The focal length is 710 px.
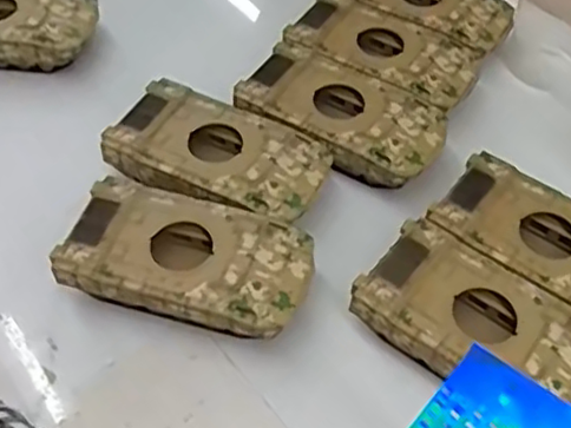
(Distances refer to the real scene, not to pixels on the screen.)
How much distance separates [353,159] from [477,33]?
116 millimetres

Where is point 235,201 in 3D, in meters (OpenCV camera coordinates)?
(-0.021, -0.005, 0.301)

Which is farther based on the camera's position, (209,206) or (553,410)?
(209,206)

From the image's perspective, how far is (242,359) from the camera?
0.917 ft

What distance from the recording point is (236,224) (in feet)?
0.95

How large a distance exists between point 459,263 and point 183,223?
0.11 metres

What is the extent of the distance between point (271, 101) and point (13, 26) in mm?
141

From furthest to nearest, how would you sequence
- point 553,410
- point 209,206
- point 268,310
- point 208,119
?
1. point 208,119
2. point 209,206
3. point 268,310
4. point 553,410

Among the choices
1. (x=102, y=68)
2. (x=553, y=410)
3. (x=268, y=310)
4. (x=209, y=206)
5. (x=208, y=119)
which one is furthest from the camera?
(x=102, y=68)

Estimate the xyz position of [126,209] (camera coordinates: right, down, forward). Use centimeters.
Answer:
(-6.5, -0.2, 29.4)

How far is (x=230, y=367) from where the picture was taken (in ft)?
0.91

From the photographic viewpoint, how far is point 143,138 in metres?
0.32

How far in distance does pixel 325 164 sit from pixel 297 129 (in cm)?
2.3

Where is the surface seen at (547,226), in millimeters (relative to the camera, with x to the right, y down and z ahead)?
(113, 6, 305)

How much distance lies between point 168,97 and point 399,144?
11.0cm

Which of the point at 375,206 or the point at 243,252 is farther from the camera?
the point at 375,206

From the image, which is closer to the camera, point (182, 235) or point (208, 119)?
point (182, 235)

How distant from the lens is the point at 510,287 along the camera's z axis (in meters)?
0.28

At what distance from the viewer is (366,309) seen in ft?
0.89

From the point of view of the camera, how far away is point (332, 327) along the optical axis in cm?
28.5

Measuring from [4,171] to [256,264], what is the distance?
14.2 centimetres

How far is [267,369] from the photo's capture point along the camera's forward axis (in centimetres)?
27.8

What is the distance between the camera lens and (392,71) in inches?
13.88
